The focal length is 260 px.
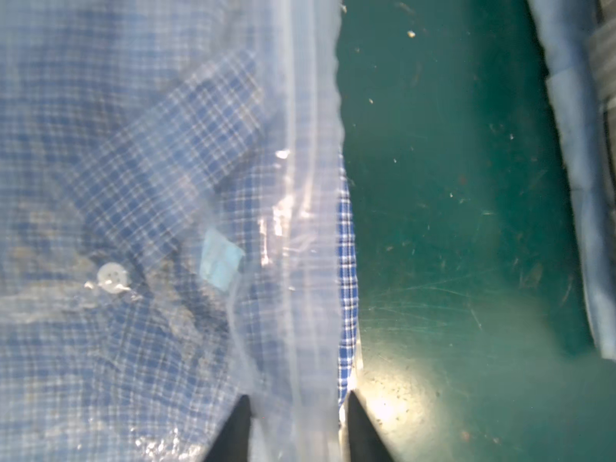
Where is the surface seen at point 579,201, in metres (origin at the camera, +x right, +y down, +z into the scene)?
(0.147, -0.015, 0.146)

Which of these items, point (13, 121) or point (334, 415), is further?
point (334, 415)

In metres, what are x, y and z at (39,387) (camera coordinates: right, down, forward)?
(-0.111, 0.061, 0.102)

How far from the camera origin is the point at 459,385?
0.15 metres

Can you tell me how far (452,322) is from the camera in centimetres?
14.6

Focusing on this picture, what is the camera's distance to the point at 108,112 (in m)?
0.09

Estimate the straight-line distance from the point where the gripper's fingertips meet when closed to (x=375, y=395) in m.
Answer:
0.07

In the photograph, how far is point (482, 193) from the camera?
0.15m

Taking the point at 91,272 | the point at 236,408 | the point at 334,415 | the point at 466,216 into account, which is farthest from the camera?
the point at 466,216

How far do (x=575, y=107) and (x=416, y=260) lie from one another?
0.11m

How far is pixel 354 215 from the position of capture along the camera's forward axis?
138 millimetres

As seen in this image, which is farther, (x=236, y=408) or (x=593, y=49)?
(x=593, y=49)

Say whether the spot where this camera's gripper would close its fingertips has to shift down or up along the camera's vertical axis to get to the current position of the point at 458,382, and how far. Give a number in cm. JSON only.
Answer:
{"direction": "down", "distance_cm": 2.9}

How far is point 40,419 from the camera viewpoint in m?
0.10

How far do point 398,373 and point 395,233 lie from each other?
0.07 m

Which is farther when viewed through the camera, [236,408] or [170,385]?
[170,385]

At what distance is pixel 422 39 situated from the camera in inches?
5.46

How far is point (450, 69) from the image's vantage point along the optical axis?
141 mm

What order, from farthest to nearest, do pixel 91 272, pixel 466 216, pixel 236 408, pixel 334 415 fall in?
1. pixel 466 216
2. pixel 334 415
3. pixel 91 272
4. pixel 236 408

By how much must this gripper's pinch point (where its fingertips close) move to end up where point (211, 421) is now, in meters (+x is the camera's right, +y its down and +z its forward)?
(-0.040, 0.030, 0.020)

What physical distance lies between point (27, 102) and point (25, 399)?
0.360 feet

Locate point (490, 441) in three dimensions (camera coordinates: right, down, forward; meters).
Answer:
(0.104, 0.113, 0.151)

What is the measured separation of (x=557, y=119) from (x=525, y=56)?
3.6 centimetres

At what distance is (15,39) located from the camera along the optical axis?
89 mm

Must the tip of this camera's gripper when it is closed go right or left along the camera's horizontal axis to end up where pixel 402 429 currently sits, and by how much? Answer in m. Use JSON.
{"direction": "right", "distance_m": 0.056}

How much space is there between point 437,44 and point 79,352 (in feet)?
0.72

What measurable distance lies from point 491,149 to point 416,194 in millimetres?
48
